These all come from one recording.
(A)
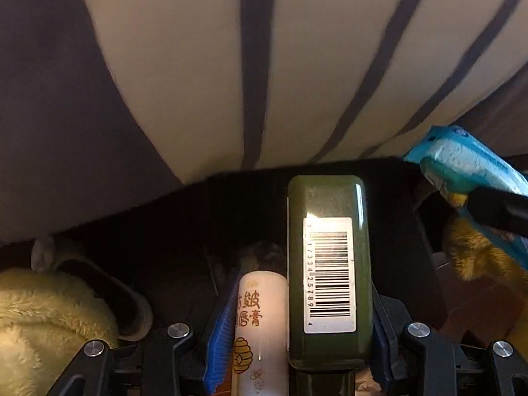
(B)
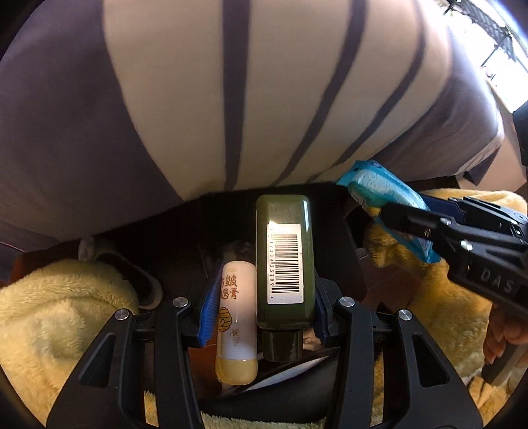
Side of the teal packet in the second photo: right.
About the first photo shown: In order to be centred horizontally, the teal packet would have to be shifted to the left.
